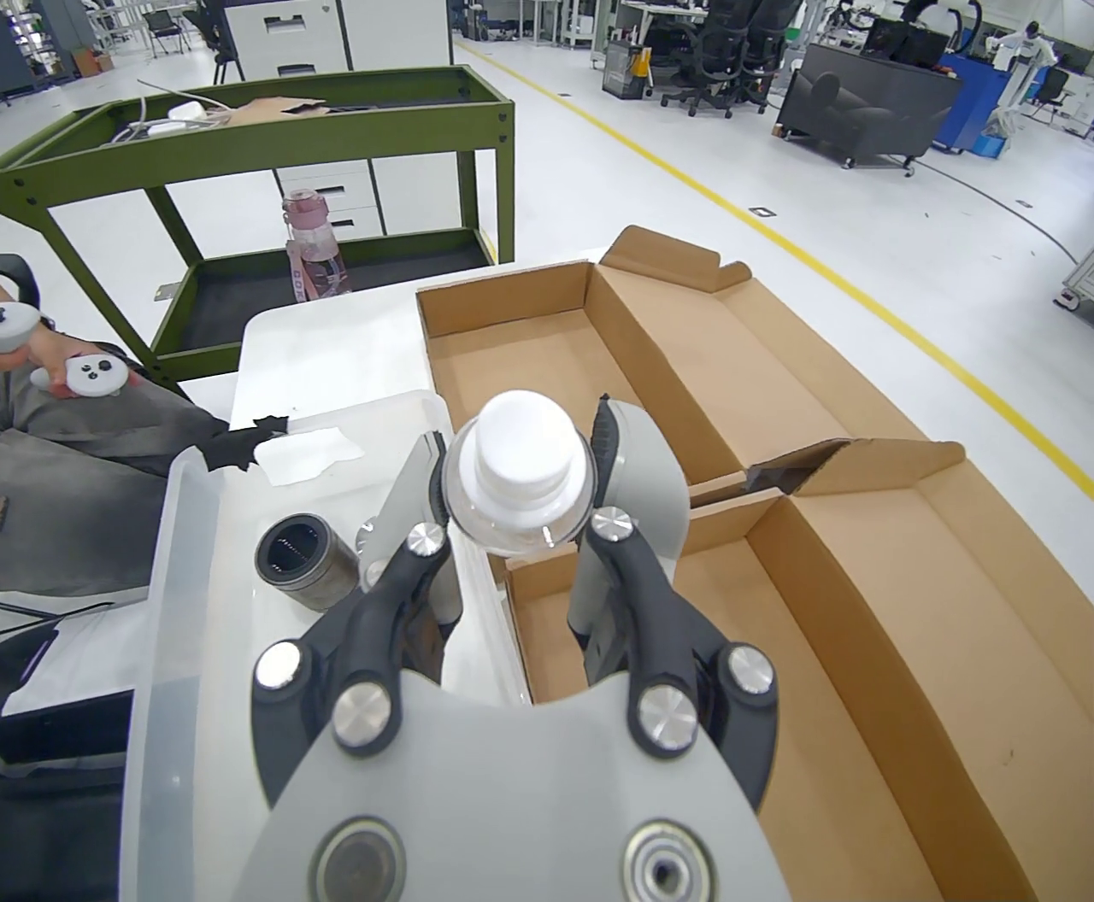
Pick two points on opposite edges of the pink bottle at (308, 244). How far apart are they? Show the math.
True span ≈ 9.6 cm
Edges: (287, 251), (334, 237)
Span in pixels = √((334 - 287)² + (251 - 237)²) = 49 px
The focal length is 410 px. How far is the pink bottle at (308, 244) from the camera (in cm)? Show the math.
Distance = focal length · true span / span in pixels = 410 · 9.6 / 49 = 80.3 cm
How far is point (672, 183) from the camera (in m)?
2.364
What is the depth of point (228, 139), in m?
0.485
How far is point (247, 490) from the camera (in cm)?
33.6
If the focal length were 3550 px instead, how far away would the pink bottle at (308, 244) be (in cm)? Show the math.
Distance = focal length · true span / span in pixels = 3550 · 9.6 / 49 = 695.5 cm
